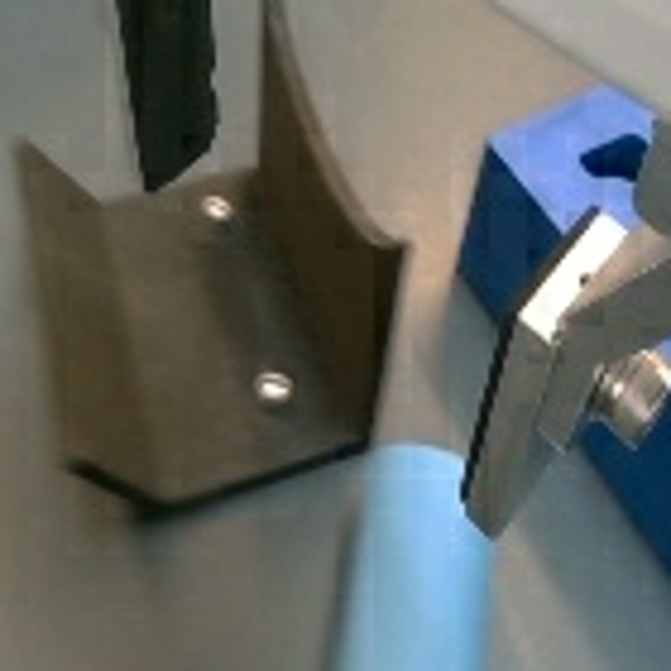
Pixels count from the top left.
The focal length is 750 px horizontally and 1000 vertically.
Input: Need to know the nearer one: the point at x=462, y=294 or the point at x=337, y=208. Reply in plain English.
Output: Comparing how far the point at x=462, y=294 and the point at x=337, y=208 are from the camera, the nearer is the point at x=337, y=208.
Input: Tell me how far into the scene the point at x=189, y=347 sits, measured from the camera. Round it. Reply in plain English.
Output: Along the camera's viewing axis, the point at x=189, y=347 is 28 cm out.
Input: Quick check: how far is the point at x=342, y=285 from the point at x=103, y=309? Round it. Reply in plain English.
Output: The segment joining the point at x=342, y=285 and the point at x=103, y=309 has a length of 9 cm.
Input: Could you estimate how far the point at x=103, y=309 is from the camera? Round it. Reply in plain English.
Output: The point at x=103, y=309 is at a depth of 27 cm.
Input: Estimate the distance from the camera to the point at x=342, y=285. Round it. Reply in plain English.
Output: In camera coordinates, the point at x=342, y=285 has a depth of 26 cm.
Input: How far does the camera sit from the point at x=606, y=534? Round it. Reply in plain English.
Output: The estimated depth of the point at x=606, y=534 from the camera is 27 cm.
